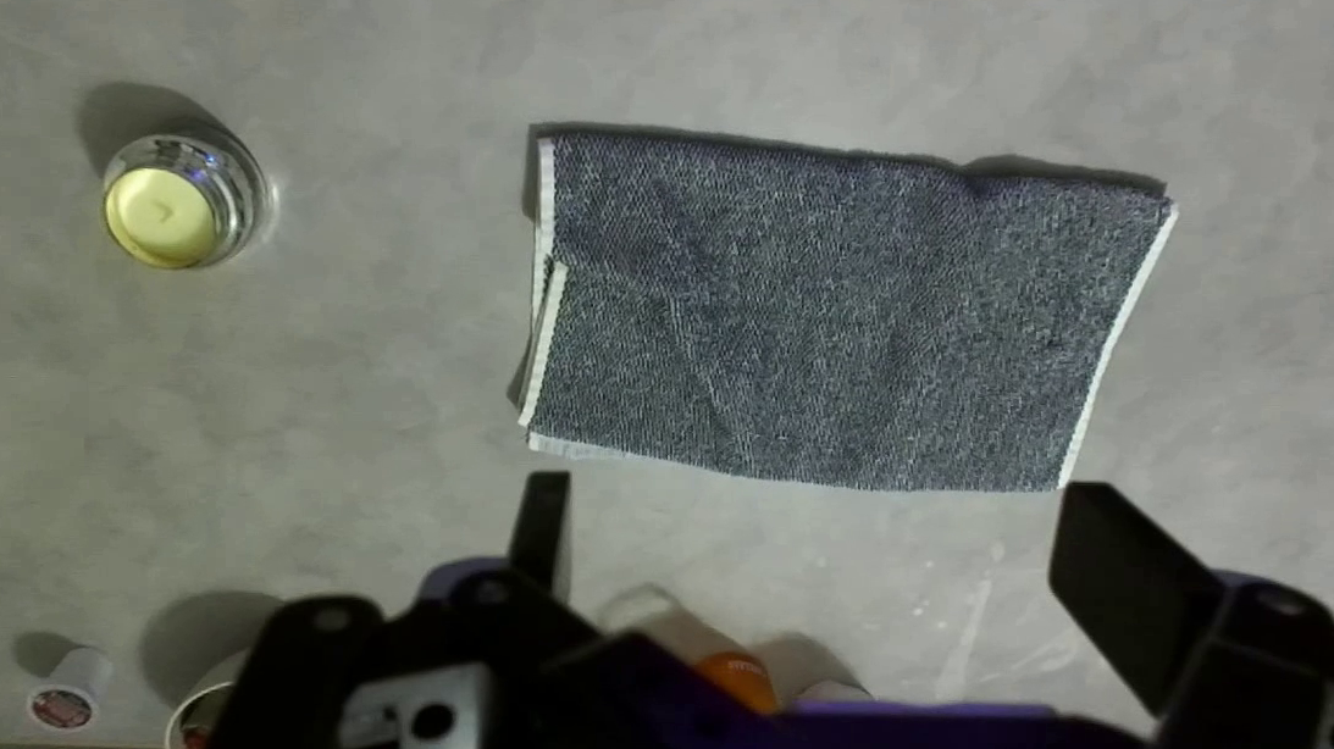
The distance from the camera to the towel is 61 centimeters.
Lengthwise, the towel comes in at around 42 centimeters.
